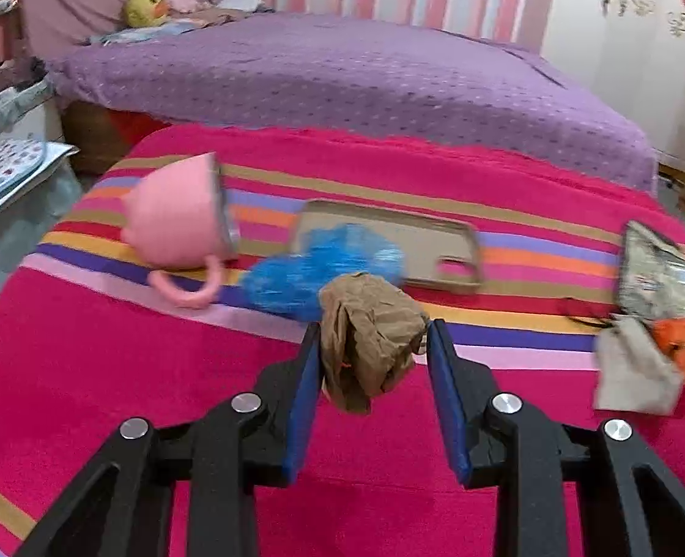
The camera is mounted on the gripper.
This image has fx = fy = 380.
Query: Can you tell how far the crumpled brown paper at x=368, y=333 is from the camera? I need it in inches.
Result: 4.4 in
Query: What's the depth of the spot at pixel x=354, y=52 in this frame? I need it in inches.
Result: 40.9 in
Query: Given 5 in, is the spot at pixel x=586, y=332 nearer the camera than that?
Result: no
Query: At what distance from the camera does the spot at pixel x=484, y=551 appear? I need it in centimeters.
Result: 13.9 cm
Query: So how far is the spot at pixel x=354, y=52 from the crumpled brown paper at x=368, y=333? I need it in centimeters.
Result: 117.7 cm
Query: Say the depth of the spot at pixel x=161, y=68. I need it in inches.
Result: 35.8 in
